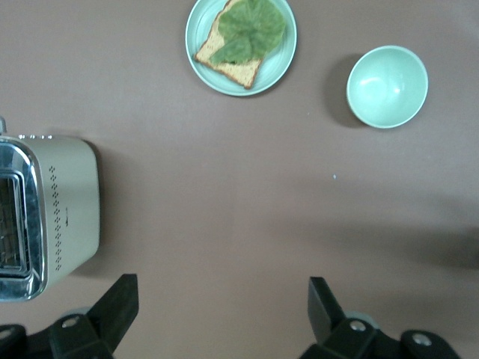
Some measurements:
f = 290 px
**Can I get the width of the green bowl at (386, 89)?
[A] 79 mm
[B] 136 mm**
B

